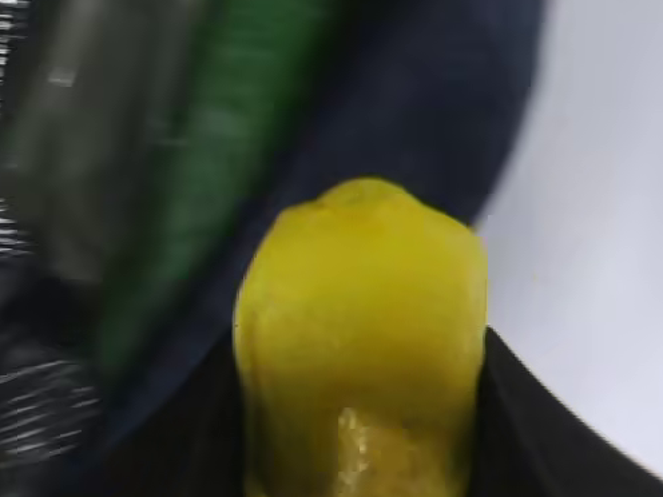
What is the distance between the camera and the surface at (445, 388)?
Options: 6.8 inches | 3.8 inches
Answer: 3.8 inches
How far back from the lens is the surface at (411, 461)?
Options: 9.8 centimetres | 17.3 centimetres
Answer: 9.8 centimetres
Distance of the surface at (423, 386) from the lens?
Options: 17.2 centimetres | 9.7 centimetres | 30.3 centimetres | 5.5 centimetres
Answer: 9.7 centimetres
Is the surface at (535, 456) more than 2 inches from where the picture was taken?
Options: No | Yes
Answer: Yes
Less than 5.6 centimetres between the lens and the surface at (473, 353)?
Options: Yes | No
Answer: No
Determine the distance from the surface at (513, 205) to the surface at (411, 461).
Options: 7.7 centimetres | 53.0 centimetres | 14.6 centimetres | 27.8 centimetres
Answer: 14.6 centimetres
